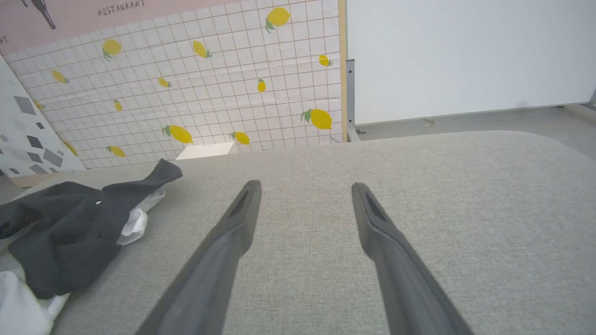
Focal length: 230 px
Estimate depth: the pink poster at (93, 14). (in inches)

28.1in

Pixel (295, 311) — depth? (in inches)

7.1in

Not the pixel distance, the real one: how far is pixel (484, 53) from the pink poster at (93, 14)? (in inches)

56.2in

How far is the wall at (209, 107) from pixel (115, 169)? (in inches)

19.1in

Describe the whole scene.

Two grey gripper fingers reach out over a flat, light grey surface with a rounded corner, with crumpled dark and white fabric lying on the left. Behind the surface is a white gridded backdrop with yellow lemons and a pink band at the top, and a plain white panel stands to the right.

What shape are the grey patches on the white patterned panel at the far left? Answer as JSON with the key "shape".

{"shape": "diamond"}

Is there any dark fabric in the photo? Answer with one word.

Yes

